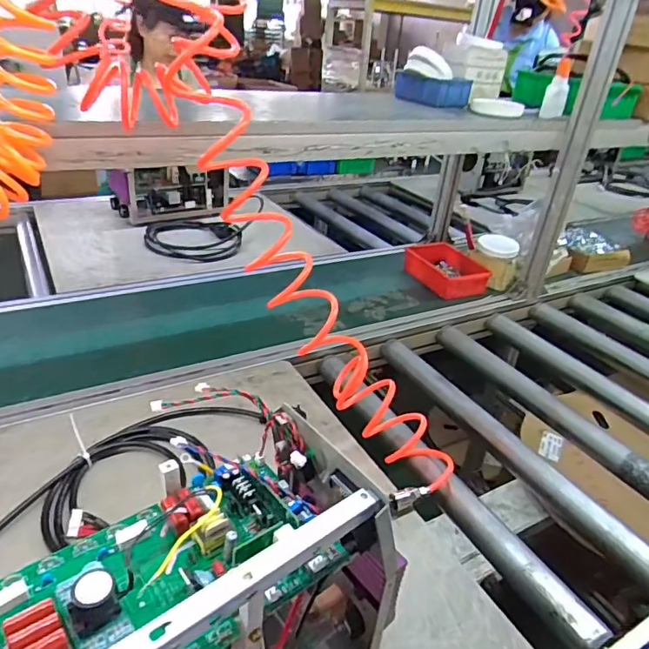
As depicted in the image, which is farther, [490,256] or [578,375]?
[490,256]

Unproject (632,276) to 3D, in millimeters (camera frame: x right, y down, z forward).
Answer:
(829, -130, 1375)

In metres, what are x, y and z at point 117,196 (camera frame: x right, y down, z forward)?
(-0.582, -0.361, 1.441)

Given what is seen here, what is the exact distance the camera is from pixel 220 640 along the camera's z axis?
31.6 cm

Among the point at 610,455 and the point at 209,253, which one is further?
the point at 209,253

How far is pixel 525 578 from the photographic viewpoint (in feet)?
2.057

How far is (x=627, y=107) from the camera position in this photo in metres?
1.217

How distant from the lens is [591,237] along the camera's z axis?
1.491 metres

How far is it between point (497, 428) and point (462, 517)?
0.196 meters

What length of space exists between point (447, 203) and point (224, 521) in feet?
4.198

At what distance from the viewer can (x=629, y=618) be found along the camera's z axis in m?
1.211

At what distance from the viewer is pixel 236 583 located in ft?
0.997

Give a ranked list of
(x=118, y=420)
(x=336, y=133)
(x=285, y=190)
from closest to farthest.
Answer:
(x=118, y=420)
(x=336, y=133)
(x=285, y=190)

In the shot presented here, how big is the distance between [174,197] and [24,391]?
890mm

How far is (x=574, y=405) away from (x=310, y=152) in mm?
957

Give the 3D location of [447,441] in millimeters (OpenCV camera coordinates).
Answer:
(418, 398, 1739)

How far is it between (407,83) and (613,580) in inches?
48.97

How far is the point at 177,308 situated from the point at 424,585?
0.729 m

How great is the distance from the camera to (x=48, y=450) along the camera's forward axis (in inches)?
27.33

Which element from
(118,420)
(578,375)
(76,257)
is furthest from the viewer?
(76,257)

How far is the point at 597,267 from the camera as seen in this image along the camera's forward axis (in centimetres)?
140.4

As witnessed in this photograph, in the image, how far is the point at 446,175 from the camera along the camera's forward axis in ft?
4.699

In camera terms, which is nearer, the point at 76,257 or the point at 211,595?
the point at 211,595
